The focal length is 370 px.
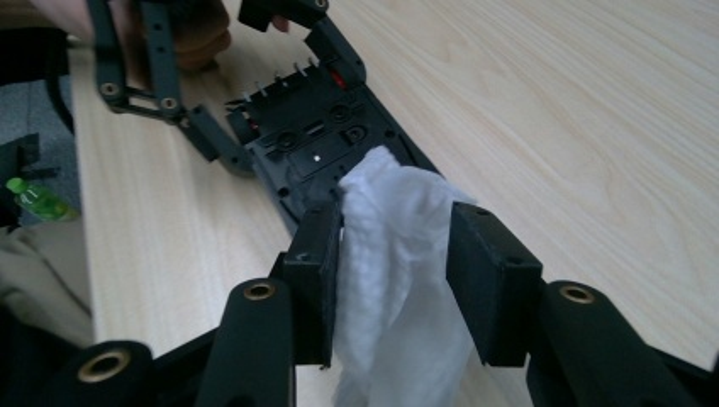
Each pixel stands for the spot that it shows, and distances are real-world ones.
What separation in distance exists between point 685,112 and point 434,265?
0.699 ft

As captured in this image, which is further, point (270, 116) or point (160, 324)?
point (270, 116)

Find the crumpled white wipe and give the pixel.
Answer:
[394, 272]

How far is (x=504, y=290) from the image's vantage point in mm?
68

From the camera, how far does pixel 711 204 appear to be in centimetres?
17.5

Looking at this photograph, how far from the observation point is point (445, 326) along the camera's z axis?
0.312 ft

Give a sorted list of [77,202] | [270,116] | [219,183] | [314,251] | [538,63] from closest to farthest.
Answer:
[314,251] < [270,116] < [219,183] < [538,63] < [77,202]

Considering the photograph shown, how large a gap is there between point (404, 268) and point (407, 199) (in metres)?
0.02

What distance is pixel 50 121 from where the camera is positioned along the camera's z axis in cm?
127.0

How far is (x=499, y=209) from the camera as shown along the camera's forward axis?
180 millimetres

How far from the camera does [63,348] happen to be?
25.1 cm

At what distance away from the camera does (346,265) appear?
0.09 metres

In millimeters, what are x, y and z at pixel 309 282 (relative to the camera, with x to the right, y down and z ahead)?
(-9, 15, 69)

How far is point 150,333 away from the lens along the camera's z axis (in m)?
0.15

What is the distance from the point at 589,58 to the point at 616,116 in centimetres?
5.5

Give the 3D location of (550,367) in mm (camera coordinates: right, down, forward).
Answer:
(33, 28, 62)

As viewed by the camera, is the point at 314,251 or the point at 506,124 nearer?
the point at 314,251

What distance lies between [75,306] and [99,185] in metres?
0.13
